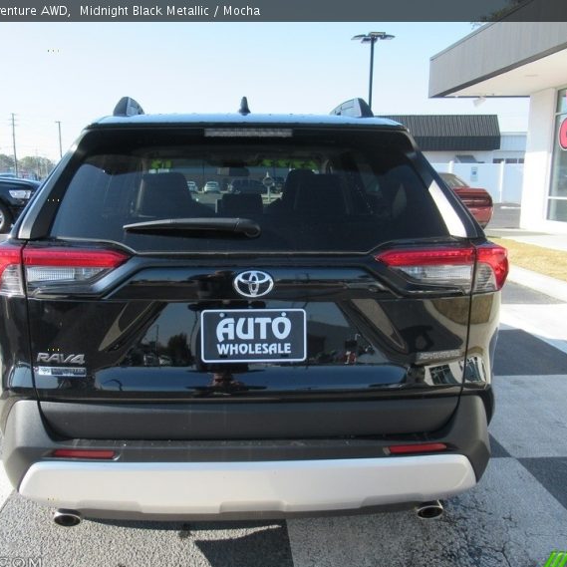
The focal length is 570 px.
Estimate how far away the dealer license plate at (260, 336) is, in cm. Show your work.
Endpoints: (200, 336), (307, 336)
Real span ≈ 36.4 cm
Span in the image = 307 - 200 = 107 px
Depth = focal length × real span / span in the image = 570 × 36.4 / 107 = 193.9 cm
